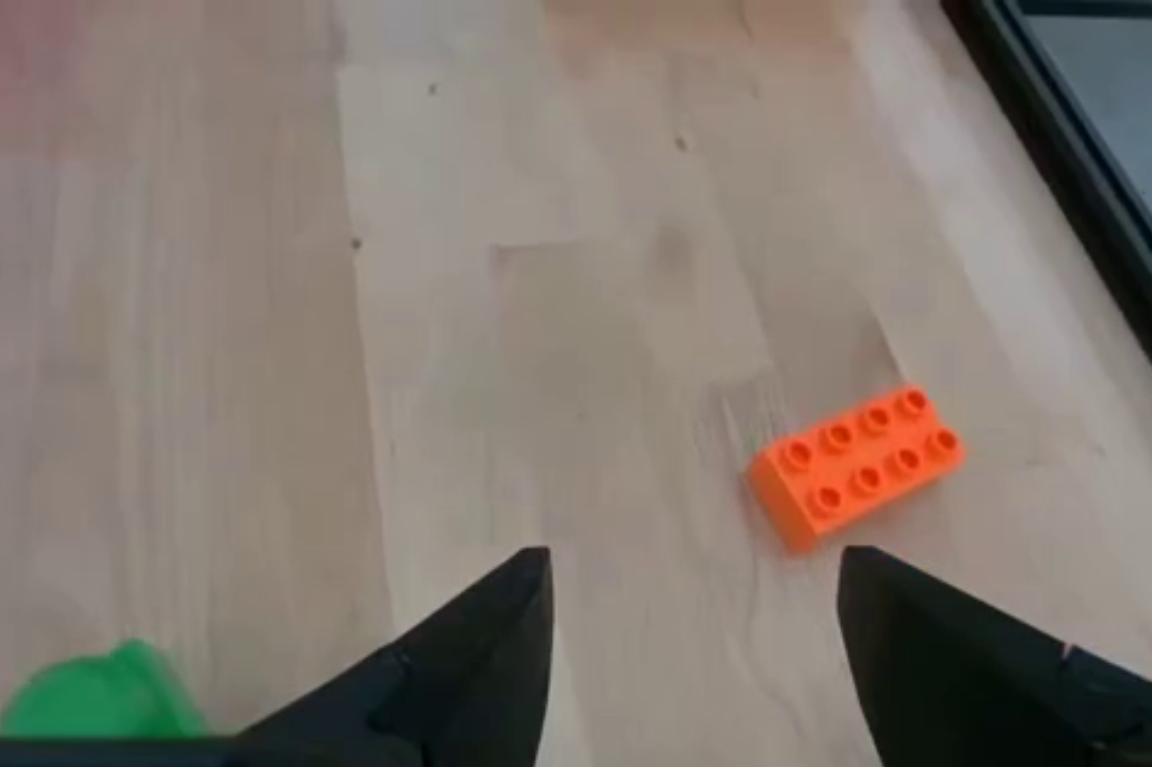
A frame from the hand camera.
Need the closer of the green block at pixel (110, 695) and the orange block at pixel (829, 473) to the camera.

green block

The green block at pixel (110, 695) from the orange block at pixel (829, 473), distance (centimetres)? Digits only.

19.3

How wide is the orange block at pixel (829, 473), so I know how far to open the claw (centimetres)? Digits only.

3.0

